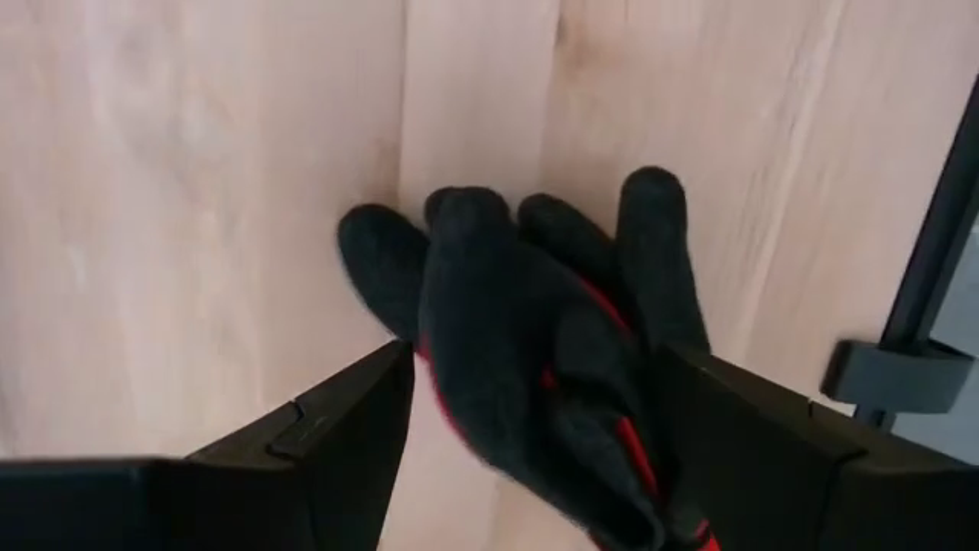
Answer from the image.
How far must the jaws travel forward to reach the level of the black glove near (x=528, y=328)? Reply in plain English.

The black glove near (x=528, y=328) lies ahead of the gripper tips, along the gripper axis, by 2.7 cm.

